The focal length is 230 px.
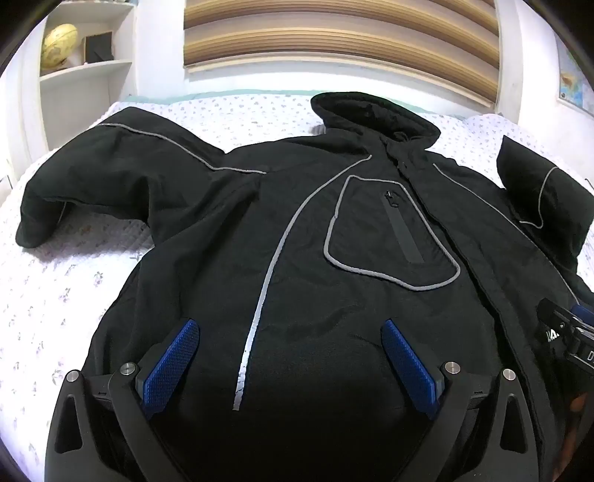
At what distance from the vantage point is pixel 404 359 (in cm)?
7.9

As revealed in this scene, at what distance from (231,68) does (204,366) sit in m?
0.935

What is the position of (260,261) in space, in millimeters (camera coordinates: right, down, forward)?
(-20, 6, 139)

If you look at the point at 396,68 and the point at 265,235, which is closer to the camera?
the point at 265,235

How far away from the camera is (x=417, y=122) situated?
0.364 m

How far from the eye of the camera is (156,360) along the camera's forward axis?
69 mm

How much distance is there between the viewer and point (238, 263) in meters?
0.137

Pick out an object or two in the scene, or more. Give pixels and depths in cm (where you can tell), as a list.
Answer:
- jacket (297, 230): 16.1 cm
- bedspread (55, 289)

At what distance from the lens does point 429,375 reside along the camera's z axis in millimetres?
61

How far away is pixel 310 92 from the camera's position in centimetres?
66.2

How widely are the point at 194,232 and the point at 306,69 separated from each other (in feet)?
2.764

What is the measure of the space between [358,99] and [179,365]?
49.5 cm

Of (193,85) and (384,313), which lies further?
(193,85)

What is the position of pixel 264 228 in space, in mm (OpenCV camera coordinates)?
(-20, -17, 159)

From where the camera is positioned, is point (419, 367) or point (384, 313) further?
point (384, 313)

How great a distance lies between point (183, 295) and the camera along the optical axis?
0.375ft

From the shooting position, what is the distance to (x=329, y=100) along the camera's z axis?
1.241 feet

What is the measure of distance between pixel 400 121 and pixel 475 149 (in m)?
0.312
